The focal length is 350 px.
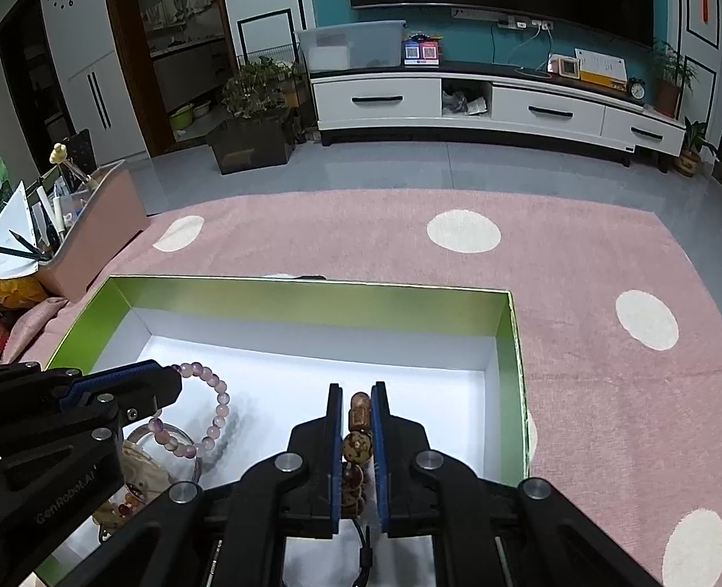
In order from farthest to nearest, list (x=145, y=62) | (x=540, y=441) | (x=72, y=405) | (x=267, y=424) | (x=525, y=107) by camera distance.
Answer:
1. (x=145, y=62)
2. (x=525, y=107)
3. (x=267, y=424)
4. (x=540, y=441)
5. (x=72, y=405)

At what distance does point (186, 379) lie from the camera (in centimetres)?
22.9

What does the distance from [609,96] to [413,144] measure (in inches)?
41.82

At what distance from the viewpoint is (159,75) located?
2097mm

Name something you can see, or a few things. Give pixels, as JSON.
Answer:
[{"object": "pink bead bracelet", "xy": [206, 407]}]

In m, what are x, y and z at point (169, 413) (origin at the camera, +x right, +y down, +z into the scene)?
(-0.135, 0.084, 0.209)

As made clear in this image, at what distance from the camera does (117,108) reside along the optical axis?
1836 mm

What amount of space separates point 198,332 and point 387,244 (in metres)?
0.181

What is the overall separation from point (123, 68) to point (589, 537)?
9.247ft

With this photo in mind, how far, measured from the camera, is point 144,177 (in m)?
1.876

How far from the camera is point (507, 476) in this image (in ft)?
0.395

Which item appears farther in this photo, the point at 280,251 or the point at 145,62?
the point at 145,62

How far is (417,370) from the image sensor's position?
21.8 centimetres

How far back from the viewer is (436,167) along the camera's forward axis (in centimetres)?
139.7

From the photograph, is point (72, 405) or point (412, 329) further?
point (412, 329)

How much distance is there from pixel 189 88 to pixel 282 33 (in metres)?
1.658

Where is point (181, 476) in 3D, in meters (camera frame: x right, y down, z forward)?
(-0.113, 0.114, 0.175)

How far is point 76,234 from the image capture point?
0.305 meters
